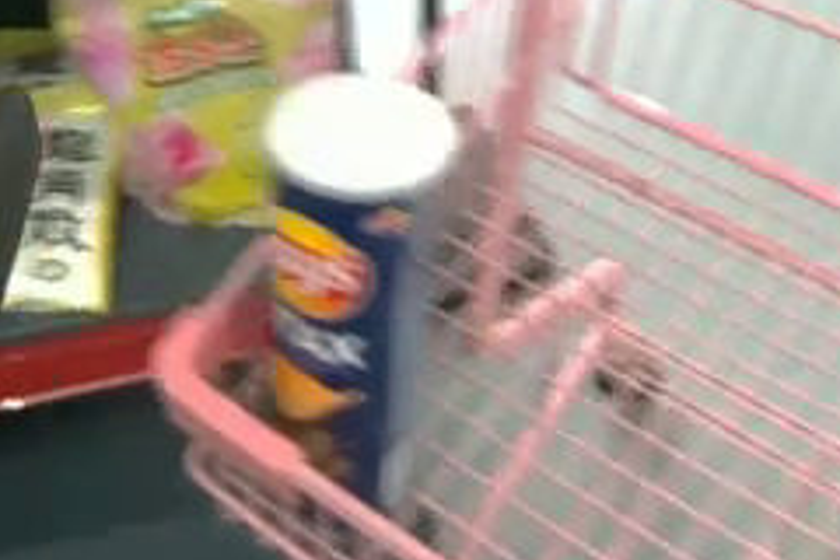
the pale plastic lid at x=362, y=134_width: 6.6 cm
